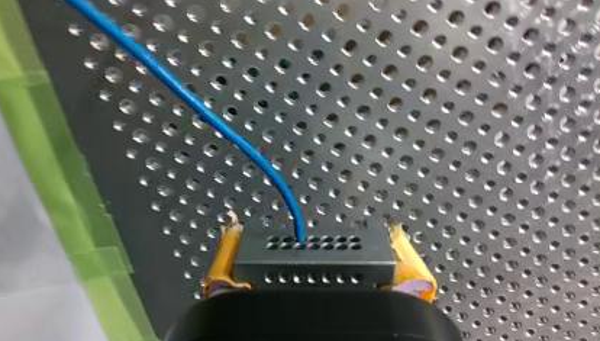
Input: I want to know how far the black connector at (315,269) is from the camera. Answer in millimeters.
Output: 109 mm.
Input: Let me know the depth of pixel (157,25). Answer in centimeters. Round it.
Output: 25 cm.
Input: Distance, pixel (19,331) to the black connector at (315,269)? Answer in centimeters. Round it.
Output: 36 cm.
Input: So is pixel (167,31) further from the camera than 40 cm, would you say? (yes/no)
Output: No.
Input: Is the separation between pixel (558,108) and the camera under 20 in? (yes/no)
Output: Yes.
